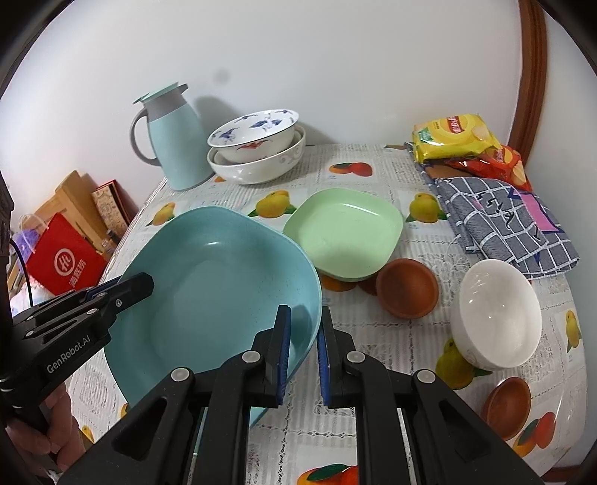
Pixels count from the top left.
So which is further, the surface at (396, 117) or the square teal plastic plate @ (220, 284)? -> surface at (396, 117)
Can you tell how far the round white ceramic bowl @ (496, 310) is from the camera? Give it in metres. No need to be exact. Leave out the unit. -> 0.20
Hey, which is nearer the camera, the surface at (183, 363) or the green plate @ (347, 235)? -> surface at (183, 363)
